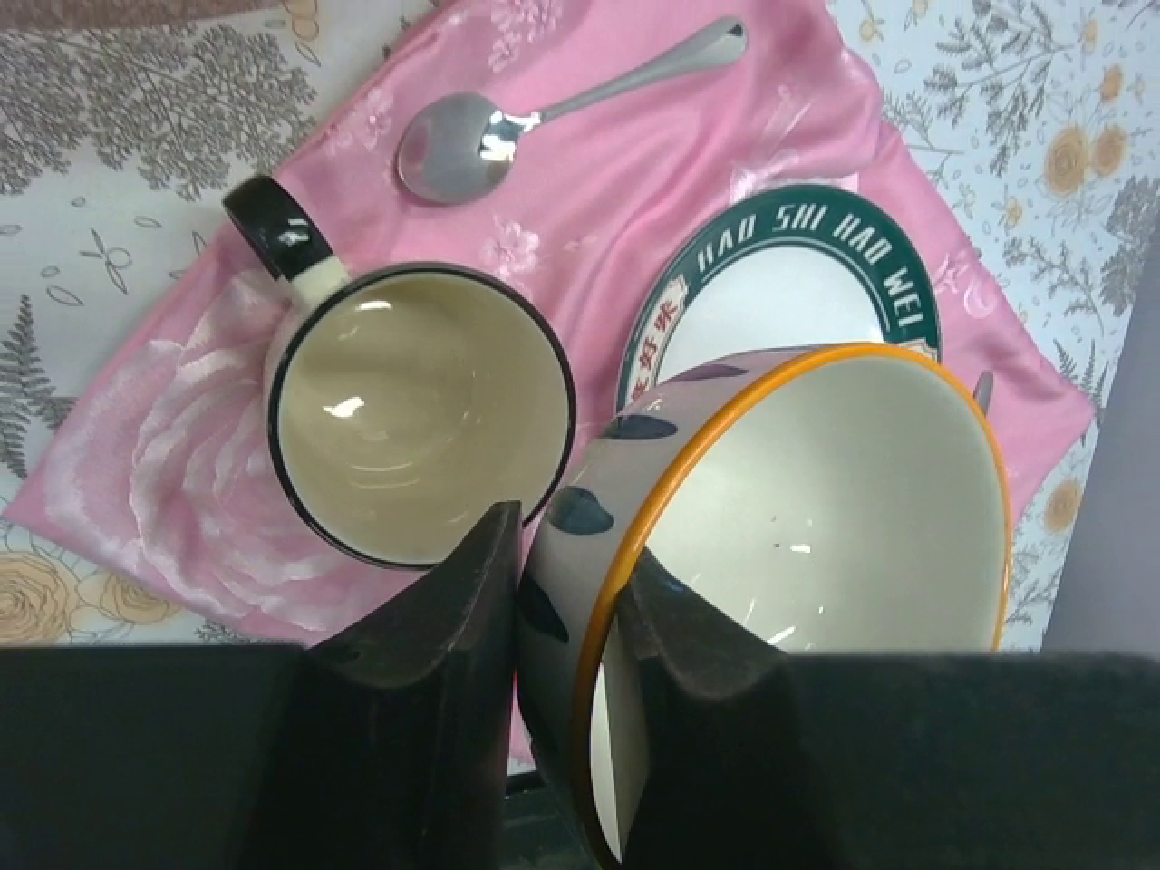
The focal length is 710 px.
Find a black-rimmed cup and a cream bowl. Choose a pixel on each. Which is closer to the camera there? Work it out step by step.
Black-rimmed cup: at (421, 394), depth: about 27.5 cm
Cream bowl: at (820, 488), depth: about 17.0 cm
Compare the depths: 17.0 < 27.5
Closer: cream bowl
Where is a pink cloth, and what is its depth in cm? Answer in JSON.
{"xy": [154, 484], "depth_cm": 23.3}
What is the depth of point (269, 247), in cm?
18.4
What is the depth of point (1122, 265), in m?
0.469
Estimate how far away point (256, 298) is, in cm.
23.9
